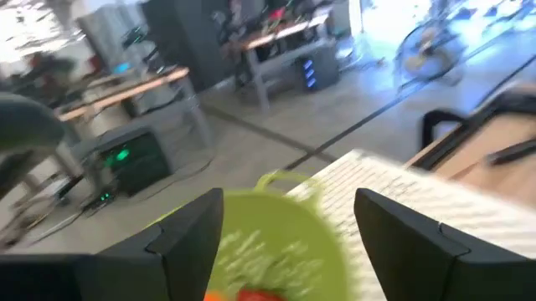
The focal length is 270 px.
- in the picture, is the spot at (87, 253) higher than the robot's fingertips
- No
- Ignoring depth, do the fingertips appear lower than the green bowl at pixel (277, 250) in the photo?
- No
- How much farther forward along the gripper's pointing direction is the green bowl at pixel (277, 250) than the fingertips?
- 5.5 centimetres
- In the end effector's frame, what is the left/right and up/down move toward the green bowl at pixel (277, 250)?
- 0.5 centimetres to the left, 7.0 centimetres down
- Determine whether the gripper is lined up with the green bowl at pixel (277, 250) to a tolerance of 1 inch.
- No
